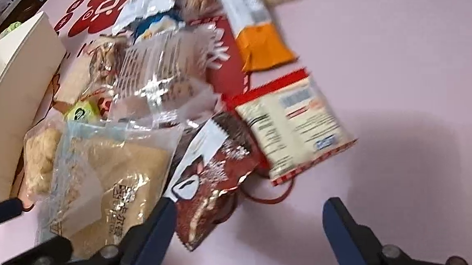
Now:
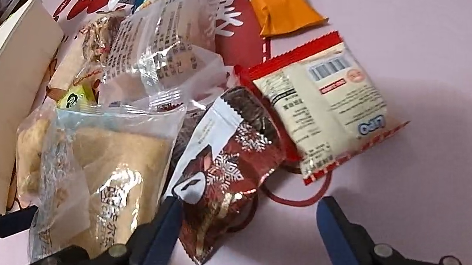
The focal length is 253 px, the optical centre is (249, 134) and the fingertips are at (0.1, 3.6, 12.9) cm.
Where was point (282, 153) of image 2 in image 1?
[257, 162]
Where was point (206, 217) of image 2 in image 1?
[198, 209]
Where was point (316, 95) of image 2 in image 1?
[284, 119]
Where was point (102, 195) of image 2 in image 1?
[114, 192]
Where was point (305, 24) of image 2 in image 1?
[280, 61]
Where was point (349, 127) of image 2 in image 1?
[308, 144]
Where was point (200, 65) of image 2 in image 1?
[195, 93]
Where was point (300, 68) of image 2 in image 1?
[273, 97]
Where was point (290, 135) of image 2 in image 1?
[262, 150]
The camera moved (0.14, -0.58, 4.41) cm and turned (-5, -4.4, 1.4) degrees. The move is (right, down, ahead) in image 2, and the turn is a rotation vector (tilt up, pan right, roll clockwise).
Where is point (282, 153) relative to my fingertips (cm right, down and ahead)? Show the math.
Same point in image 1: (257, 162)
Lens distortion: small
Corrected for the turn = (257, 162) rotated by (5, 4.4, -1.4) degrees = (277, 139)
Parallax in y = 139 - 153 = -14 px
Pixels from centre = 139 - 134 = 5 px
Depth = (focal length × move down - pixels from centre × move ahead) / parallax = (253 × (-0.58) - 5 × 4.41) / (-14) = (-146.74 - 22.05) / (-14) = -168.79 / (-14) = 12.1 cm
Right of the camera = (x - centre x) × depth / focal length = (282 - 249) × 12.1 / 253 = 1.6 cm
Down from the camera = (y - centre y) × depth / focal length = (153 - 134) × 12.1 / 253 = 0.9 cm
Offset = (right, down, depth) - fingertips = (1.6, 0.9, 12.1) - (0.1, 3.6, 12.9) = (1.5, -2.7, -0.8) cm
Between the fingers? no
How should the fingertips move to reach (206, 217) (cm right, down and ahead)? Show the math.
Same point in image 1: (198, 209)
Lens distortion: small
Corrected for the turn = (198, 209) rotated by (5, 4.4, -1.4) degrees = (220, 186)
Parallax in y = 186 - 217 = -31 px
Pixels from centre = 186 - 134 = 52 px
Depth = (focal length × move down - pixels from centre × move ahead) / parallax = (253 × (-0.58) - 52 × 4.41) / (-31) = (-146.74 - 229.32) / (-31) = -376.06 / (-31) = 12.1 cm
Right of the camera ≈ -2.2 cm
Down from the camera ≈ 4.2 cm
Offset = (right, down, depth) - fingertips = (-2.2, 4.2, 12.1) - (0.1, 3.6, 12.9) = (-2.3, 0.6, -0.8) cm
Between the fingers? maybe
